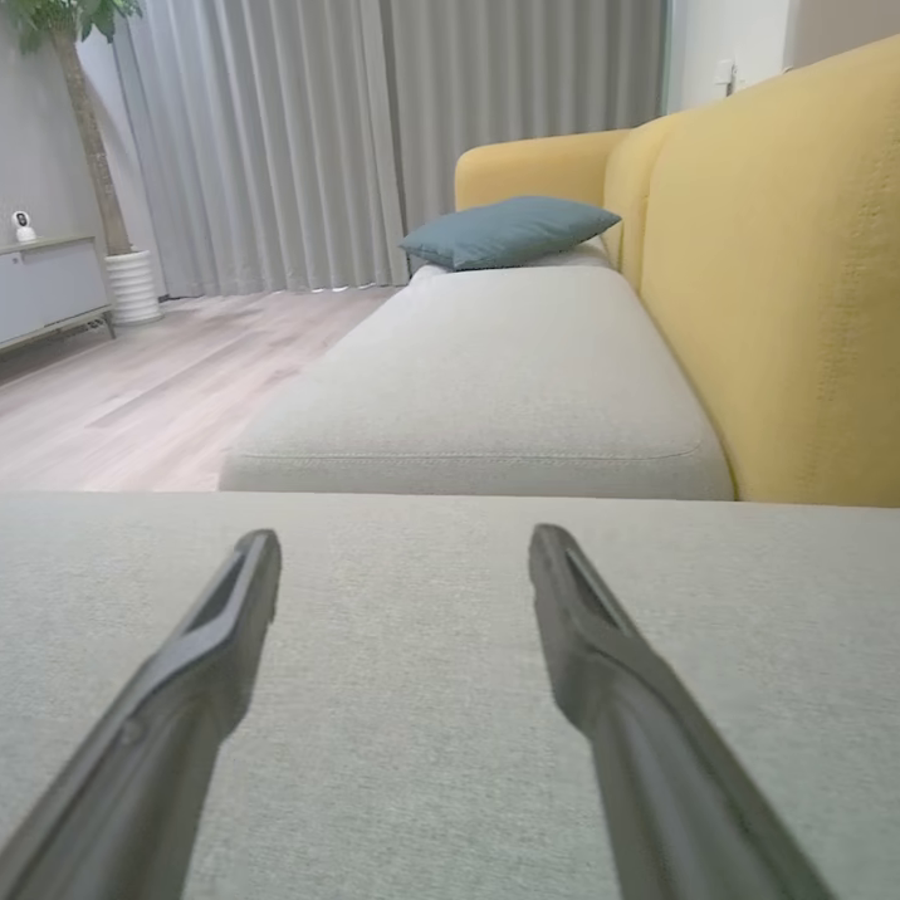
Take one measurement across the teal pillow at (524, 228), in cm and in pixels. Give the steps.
Physical size ≈ 51.7 cm
Opposite edges: (417, 256), (602, 209)
Apparent size = √((602 - 417)² + (256 - 209)²) = 191 px
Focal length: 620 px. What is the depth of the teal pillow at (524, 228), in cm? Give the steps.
Distance = focal length · physical size / apparent size = 620 · 51.7 / 191 = 167.8 cm
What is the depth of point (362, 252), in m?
3.754
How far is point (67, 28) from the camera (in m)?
2.866
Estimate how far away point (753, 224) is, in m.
0.613
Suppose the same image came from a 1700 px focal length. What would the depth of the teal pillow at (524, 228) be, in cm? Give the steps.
Distance = focal length · physical size / apparent size = 1700 · 51.7 / 191 = 460.2 cm
